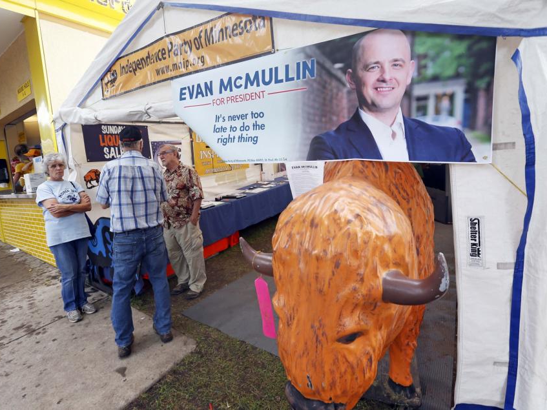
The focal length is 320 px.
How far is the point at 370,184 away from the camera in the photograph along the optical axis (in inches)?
68.1

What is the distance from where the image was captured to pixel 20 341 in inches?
140

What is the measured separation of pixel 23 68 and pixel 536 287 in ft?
25.9

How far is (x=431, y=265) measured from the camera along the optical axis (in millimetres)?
1949

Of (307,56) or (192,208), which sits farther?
(192,208)

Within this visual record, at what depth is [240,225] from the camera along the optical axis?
6.16 m

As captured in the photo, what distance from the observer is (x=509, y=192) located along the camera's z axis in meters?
1.47

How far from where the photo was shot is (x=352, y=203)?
133cm

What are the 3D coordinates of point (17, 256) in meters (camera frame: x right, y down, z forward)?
(-5.31, 1.06, 6.74)

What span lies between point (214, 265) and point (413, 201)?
13.4 feet

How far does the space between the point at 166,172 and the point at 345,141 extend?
2978 millimetres

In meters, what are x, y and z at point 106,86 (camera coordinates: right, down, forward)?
(-1.66, -1.18, 3.21)

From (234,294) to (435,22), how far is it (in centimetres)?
375

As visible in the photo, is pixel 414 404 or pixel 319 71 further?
pixel 414 404

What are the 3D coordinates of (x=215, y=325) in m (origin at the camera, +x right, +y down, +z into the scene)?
(-0.65, 1.34, 3.58)

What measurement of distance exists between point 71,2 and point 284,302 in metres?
6.73

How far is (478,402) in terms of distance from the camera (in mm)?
1743

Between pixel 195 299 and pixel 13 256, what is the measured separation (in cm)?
503

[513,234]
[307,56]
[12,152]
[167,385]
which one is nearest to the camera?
[513,234]

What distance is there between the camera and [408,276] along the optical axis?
132 centimetres

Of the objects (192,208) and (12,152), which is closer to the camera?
(192,208)

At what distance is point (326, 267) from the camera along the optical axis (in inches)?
46.2

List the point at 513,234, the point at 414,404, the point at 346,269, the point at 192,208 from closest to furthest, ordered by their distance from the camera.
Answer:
1. the point at 346,269
2. the point at 513,234
3. the point at 414,404
4. the point at 192,208
